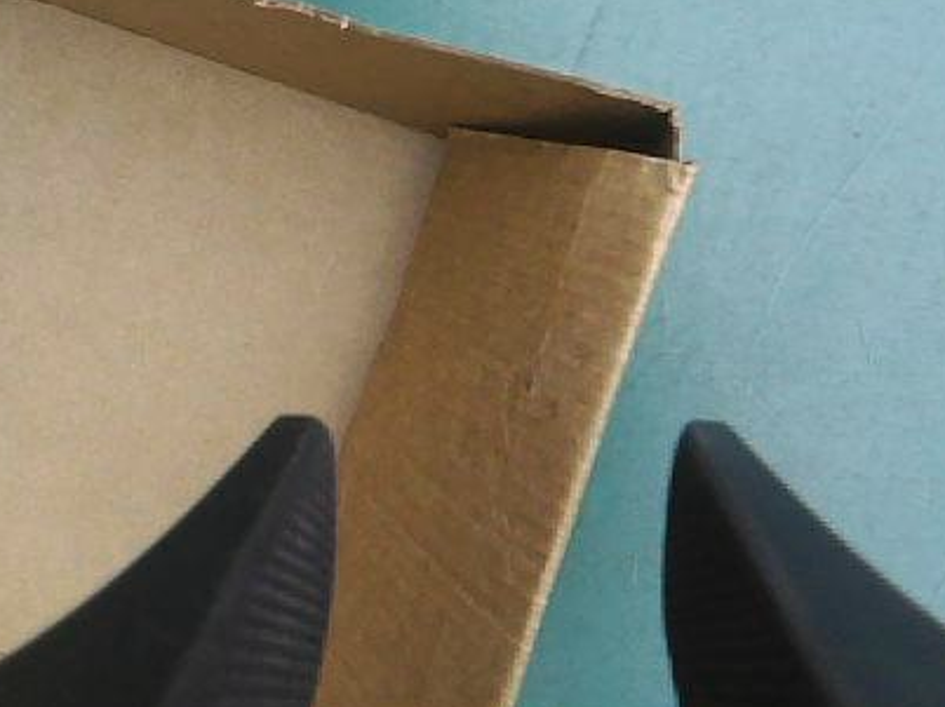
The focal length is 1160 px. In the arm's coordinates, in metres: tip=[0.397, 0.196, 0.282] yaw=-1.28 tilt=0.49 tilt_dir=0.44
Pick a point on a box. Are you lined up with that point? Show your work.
Box: pixel (95, 205)
Going straight down, the gripper lands at: (531, 433)
Error right in the image: about -0.123 m
Error up in the image: about 0.053 m
Image right, in the arm's axes = (cos(yaw), sin(yaw)) = (cos(-1.28), sin(-1.28)) = (0.287, -0.958)
Image up, in the arm's axes = (-sin(yaw), cos(yaw)) = (0.958, 0.287)
Move = error right * image right + error up * image up = -0.123 * (0.287, -0.958) + 0.053 * (0.958, 0.287) = (0.015, 0.133) m
New position = tip + move = (0.397, 0.196) + (0.015, 0.133) = (0.412, 0.329) m
Distance to move = sqrt(0.015^2 + 0.133^2) = 0.134 m
Lined up (within 0.02 m)? 0.134 >= 0.02, so no
